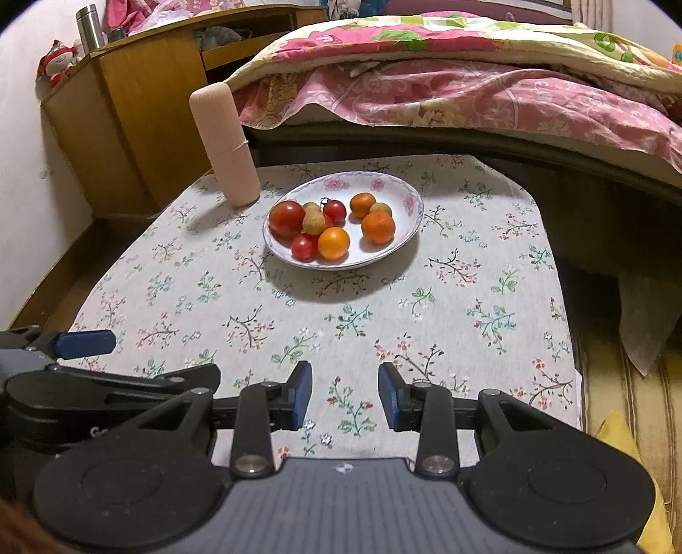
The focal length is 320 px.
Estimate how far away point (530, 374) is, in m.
0.223
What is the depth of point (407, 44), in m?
0.313
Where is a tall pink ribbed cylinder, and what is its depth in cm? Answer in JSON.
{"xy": [225, 145], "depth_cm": 37.2}
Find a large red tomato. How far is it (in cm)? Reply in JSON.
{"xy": [287, 218], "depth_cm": 33.6}
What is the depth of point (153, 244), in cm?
42.5
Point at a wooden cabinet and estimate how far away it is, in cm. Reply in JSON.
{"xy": [141, 107], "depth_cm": 59.2}
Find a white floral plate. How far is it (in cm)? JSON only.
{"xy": [405, 192], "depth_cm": 36.5}
